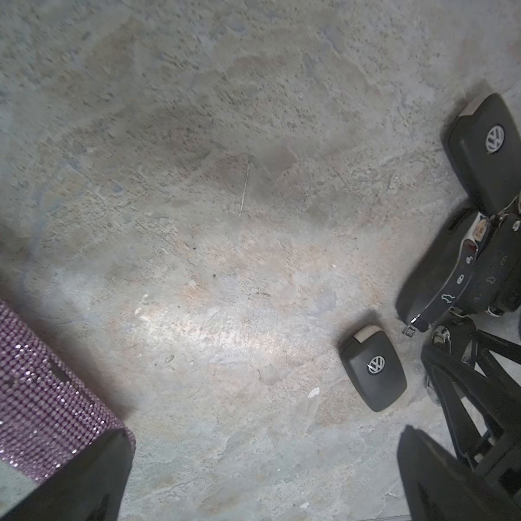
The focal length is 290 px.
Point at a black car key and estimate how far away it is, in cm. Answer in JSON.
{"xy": [482, 142], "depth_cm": 15.4}
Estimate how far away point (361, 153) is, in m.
0.152
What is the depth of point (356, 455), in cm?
23.6
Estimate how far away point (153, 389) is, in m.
0.161
